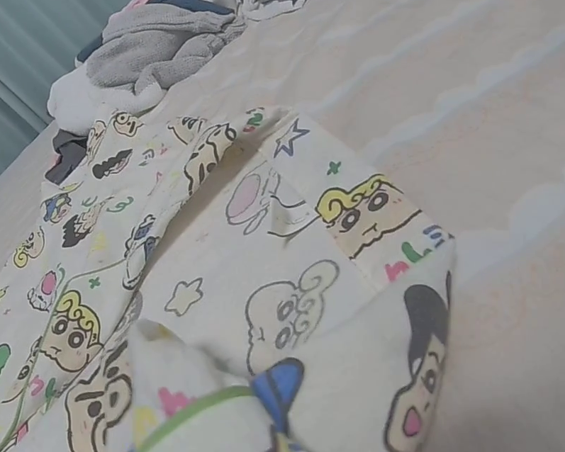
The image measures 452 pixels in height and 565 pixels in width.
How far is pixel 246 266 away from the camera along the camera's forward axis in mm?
161

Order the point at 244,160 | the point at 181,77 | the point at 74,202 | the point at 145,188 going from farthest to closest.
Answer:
1. the point at 181,77
2. the point at 74,202
3. the point at 145,188
4. the point at 244,160

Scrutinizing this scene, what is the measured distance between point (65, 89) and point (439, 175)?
1.550 feet

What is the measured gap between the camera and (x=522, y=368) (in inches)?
3.39

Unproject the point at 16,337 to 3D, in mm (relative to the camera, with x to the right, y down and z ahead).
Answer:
(-204, 79, 230)

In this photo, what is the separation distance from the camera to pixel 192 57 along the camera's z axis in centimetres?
44.2

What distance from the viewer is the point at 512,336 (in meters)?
0.093

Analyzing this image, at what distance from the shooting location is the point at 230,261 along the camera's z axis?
169mm

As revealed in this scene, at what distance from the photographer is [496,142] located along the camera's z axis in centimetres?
14.5

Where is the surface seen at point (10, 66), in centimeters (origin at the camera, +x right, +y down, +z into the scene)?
(-96.1, -63.0, 110.7)

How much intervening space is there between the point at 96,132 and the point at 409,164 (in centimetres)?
35.2

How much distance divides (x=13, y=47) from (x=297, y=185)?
4.827 ft

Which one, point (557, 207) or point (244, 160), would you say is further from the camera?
point (244, 160)

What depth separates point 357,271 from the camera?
0.132m

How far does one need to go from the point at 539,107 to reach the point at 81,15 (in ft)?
4.948

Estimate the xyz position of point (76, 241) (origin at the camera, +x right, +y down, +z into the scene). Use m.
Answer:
(-0.167, 0.009, 0.274)

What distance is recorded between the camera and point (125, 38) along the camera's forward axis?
1.421ft

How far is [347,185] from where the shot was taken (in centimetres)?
16.6

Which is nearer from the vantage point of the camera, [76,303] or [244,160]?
[76,303]

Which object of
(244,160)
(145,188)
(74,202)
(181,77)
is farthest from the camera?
(181,77)

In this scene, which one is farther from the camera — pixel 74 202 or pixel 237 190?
pixel 74 202

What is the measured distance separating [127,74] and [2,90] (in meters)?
1.131
